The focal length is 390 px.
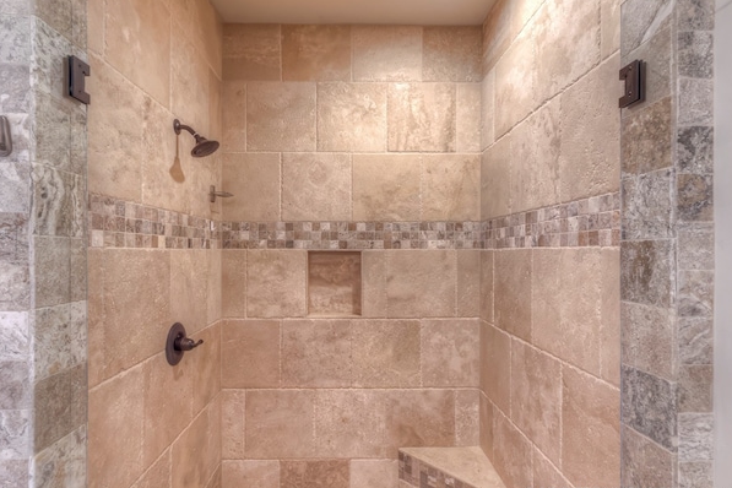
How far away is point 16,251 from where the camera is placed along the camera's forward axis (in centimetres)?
76

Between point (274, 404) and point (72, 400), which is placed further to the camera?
point (274, 404)

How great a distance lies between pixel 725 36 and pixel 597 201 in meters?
0.44

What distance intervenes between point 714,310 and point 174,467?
175cm

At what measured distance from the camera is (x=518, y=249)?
1638mm

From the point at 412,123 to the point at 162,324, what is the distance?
5.04 ft

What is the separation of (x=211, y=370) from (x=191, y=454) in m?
0.37

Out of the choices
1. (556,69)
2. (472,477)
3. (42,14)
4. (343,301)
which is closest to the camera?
(42,14)

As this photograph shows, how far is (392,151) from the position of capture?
2.11 m

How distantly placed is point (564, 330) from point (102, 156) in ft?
4.76

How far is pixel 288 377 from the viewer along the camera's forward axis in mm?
2071

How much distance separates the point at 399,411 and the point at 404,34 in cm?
201

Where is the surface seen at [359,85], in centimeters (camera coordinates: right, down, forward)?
(-3, -85, 210)

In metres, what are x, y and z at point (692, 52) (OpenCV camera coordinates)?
(0.63, -0.37, 0.78)

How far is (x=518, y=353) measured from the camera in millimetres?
1610

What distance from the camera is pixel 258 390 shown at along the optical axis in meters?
2.07

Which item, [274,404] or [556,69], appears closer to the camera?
[556,69]

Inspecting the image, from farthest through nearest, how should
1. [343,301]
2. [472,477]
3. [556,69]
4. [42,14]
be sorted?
[343,301] > [472,477] > [556,69] > [42,14]

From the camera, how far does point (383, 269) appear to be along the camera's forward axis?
2104 mm

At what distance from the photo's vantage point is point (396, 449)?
2.08m

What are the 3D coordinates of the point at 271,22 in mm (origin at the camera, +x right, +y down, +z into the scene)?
(-506, -1180, 2086)

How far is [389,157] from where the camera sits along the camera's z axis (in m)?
2.10

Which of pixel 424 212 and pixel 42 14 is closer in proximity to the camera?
pixel 42 14
